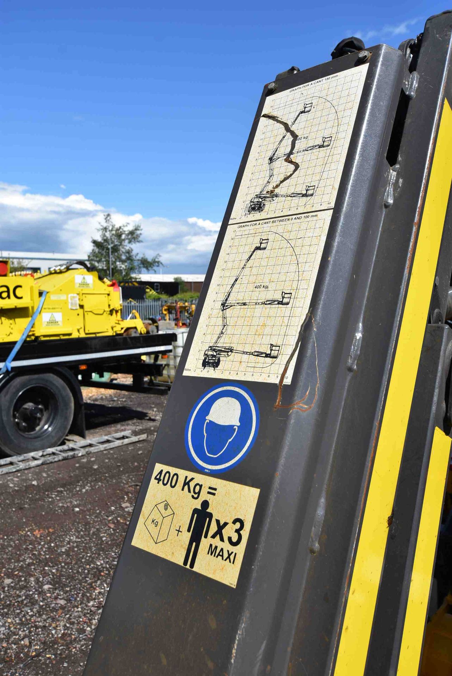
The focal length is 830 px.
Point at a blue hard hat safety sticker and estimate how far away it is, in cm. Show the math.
Location: (222, 428)
Edge pixels: (202, 470), (241, 385)
Size in the image = √((241 - 202)² + (470 - 385)²) = 94 px
Real size ≈ 10.6 cm
Distance = focal length · real size / size in the image = 830 · 10.6 / 94 = 93.6 cm
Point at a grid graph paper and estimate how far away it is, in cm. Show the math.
Location: (276, 232)
Edge pixels: (230, 379), (327, 78)
Size in the image = √((327 - 230)² + (379 - 78)²) = 316 px
Real size ≈ 38.1 cm
Distance = focal length · real size / size in the image = 830 · 38.1 / 316 = 100.1 cm
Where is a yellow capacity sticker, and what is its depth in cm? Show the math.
Location: (197, 522)
Edge pixels: (147, 496), (244, 546)
Size in the image = √((244 - 147)² + (546 - 496)²) = 109 px
Real size ≈ 12.1 cm
Distance = focal length · real size / size in the image = 830 · 12.1 / 109 = 92.1 cm
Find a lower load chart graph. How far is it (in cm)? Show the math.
Location: (258, 299)
Edge pixels: (221, 376), (302, 214)
Size in the image = √((302 - 221)² + (376 - 214)²) = 181 px
Real size ≈ 21.5 cm
Distance = focal length · real size / size in the image = 830 · 21.5 / 181 = 98.6 cm
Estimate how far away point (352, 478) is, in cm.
91.4
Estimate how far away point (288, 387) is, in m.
0.92
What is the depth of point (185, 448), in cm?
96.7
